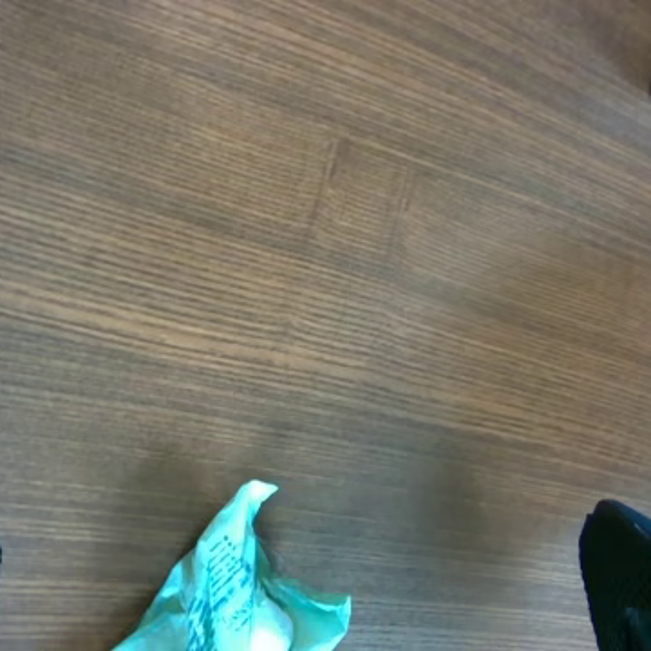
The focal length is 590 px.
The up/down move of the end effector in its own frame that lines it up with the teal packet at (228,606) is 3.6 inches down.
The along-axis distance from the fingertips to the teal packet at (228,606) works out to 2.3 inches.
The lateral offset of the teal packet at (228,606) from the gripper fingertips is 0.8 inches to the left.
